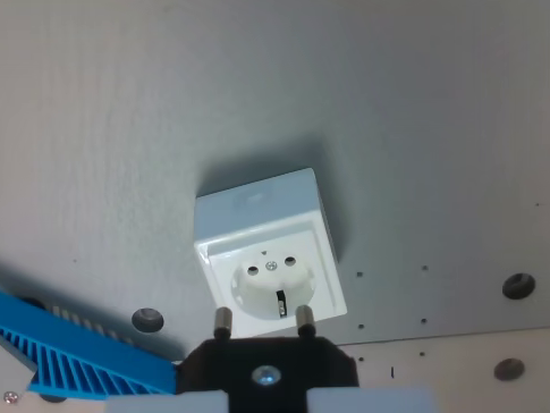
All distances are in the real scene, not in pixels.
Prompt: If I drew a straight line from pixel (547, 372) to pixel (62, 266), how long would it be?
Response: 28.7 cm

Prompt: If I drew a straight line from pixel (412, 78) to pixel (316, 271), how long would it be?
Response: 10.0 cm

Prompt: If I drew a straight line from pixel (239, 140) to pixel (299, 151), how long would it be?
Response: 3.0 cm

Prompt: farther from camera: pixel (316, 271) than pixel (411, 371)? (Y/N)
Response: N

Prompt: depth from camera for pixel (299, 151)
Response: 34.0 cm

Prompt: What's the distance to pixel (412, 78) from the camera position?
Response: 32.6 cm

